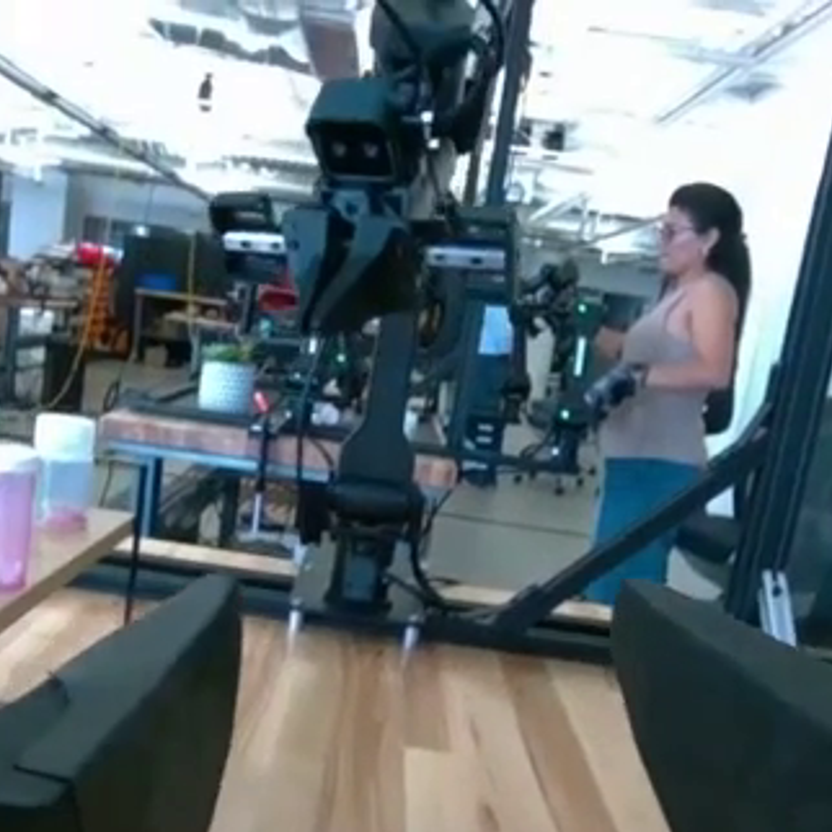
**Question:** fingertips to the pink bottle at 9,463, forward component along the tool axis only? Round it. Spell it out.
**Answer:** Twenty-four centimetres

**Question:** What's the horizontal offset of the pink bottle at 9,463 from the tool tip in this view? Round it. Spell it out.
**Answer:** Left sixteen centimetres

